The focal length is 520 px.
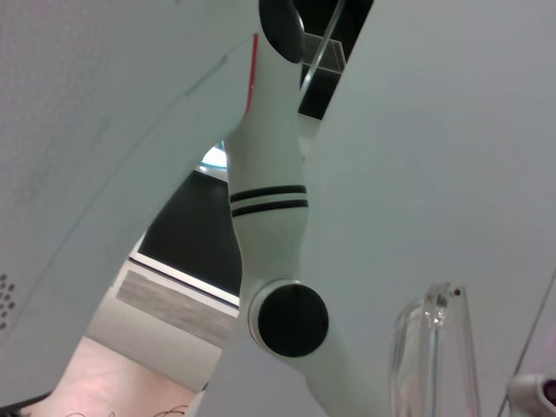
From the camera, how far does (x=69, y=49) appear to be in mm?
202

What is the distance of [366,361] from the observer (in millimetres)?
730

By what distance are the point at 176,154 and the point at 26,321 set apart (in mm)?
120

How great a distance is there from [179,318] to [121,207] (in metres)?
3.368

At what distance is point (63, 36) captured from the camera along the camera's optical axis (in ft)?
0.647

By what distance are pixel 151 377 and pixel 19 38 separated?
259.8 cm

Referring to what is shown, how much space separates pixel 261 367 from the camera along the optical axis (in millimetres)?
769

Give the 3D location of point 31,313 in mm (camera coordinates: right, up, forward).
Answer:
(-116, -47, 244)

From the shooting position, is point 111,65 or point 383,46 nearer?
point 111,65

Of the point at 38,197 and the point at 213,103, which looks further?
the point at 213,103

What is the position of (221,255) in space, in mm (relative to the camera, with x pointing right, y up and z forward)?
(-506, -365, 4211)

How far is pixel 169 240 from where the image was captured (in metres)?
4.327

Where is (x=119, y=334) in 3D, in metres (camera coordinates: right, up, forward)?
(-0.900, -0.681, 2.894)

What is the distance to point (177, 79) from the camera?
10.79 inches

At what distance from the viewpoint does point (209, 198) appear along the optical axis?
170.30 inches

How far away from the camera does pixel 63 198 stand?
23.1 cm

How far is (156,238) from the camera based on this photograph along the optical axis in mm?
4356

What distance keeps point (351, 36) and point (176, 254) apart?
2181mm

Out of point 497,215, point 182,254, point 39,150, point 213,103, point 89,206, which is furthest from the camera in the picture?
point 182,254

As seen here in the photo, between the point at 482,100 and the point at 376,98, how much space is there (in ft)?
0.489

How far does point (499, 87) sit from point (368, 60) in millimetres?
191

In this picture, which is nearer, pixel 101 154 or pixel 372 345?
pixel 101 154

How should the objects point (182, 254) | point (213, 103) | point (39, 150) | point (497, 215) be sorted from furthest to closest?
point (182, 254) → point (497, 215) → point (213, 103) → point (39, 150)
